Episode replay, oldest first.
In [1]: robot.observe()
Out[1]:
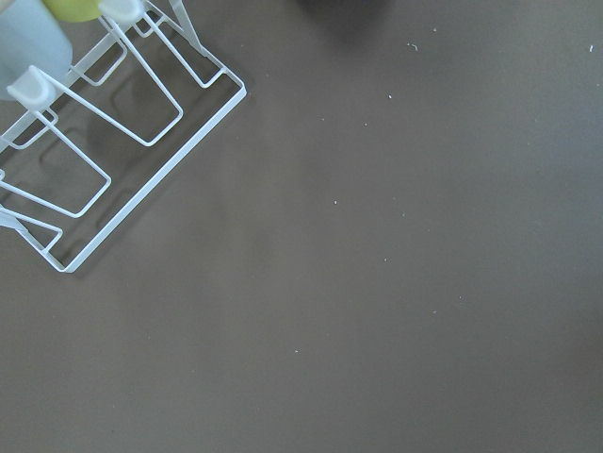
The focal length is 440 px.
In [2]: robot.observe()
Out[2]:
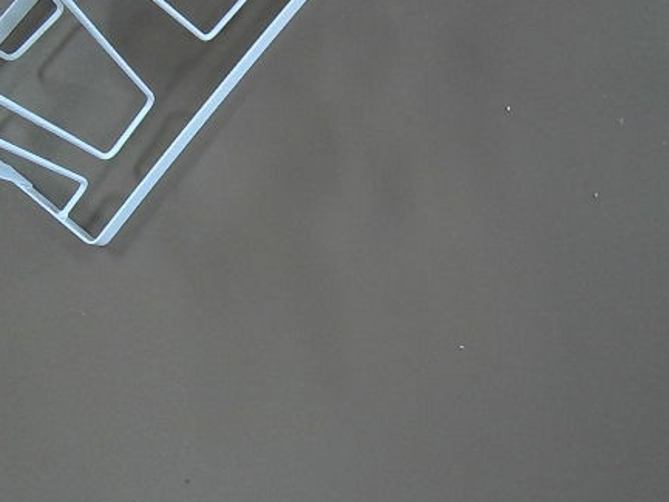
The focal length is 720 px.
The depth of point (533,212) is 15.2 in.
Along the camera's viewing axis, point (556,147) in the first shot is 15.6 in out.
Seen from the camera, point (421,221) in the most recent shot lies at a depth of 15.4 in.
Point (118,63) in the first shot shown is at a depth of 16.1 in.
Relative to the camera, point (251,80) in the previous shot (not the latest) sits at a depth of 16.1 in.
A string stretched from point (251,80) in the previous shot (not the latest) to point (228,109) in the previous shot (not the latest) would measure 1.4 in.
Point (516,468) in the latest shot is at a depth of 14.9 in.
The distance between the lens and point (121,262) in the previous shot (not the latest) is 15.1 in.
